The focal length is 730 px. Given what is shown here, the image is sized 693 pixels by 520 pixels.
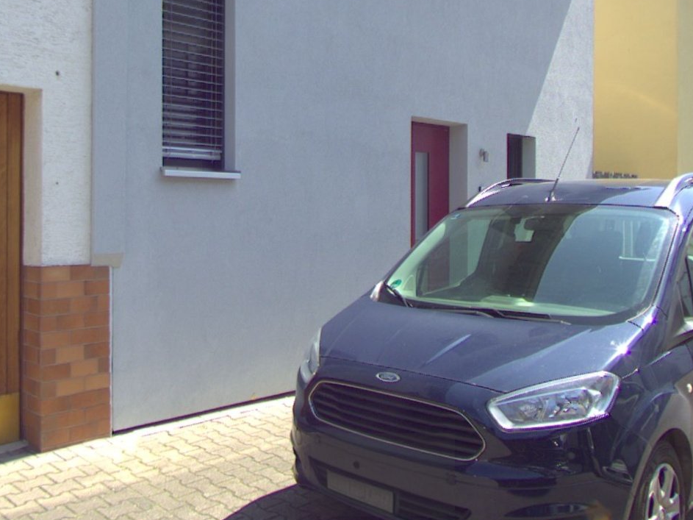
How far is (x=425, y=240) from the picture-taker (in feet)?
15.4

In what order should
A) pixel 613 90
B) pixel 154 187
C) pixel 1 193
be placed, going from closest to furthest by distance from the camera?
1. pixel 1 193
2. pixel 154 187
3. pixel 613 90

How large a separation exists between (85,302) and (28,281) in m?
0.40

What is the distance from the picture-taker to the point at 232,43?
5463 millimetres

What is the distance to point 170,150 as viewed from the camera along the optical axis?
202 inches

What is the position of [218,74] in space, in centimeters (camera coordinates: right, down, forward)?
(-99, -138, 550)

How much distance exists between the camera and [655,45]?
488 inches

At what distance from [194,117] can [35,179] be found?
1580 millimetres

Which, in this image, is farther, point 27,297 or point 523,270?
point 523,270

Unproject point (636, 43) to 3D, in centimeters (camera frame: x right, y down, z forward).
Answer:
(460, -340, 1257)

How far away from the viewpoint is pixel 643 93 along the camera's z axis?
12554mm

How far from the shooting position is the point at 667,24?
12.3 m

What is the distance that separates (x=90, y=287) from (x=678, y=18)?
10.9 meters

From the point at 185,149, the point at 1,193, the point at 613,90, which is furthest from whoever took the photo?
the point at 613,90

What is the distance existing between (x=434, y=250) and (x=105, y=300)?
212cm

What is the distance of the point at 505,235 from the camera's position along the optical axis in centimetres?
509

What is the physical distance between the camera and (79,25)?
14.4 feet

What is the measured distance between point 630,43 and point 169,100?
32.2 ft

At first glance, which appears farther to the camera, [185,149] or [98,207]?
[185,149]

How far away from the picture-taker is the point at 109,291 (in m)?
4.65

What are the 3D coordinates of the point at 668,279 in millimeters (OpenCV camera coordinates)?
(1431, 77, 3633)

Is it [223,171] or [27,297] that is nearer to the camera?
[27,297]

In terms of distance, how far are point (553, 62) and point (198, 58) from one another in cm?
514
